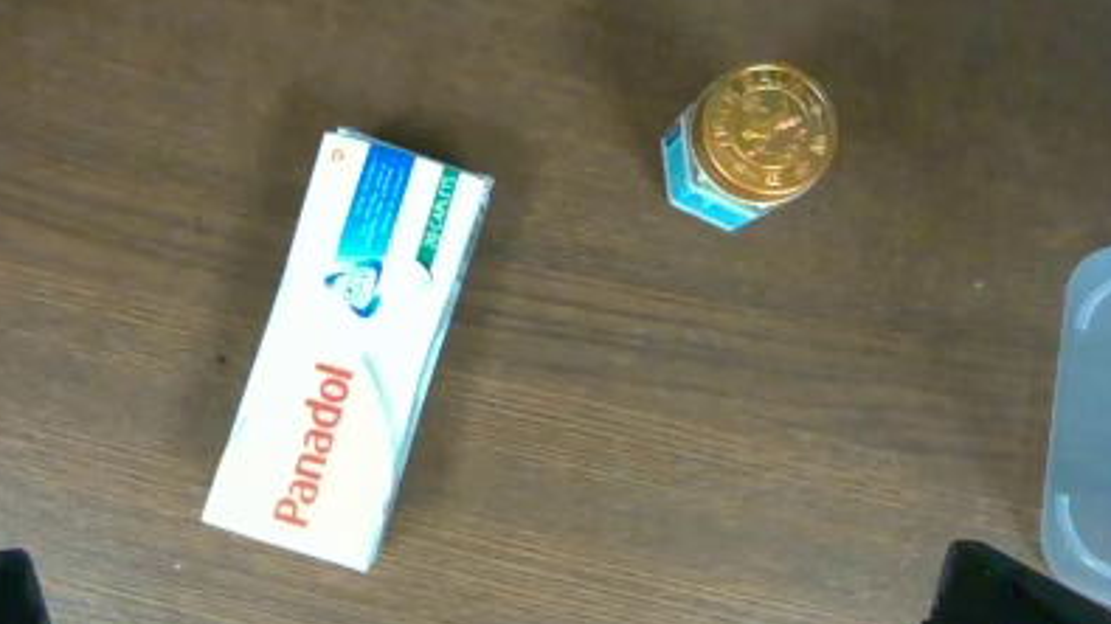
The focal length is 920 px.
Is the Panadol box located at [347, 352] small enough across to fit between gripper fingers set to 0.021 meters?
no
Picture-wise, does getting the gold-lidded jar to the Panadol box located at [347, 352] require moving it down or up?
down
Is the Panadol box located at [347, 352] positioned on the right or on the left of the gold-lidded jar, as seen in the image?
left
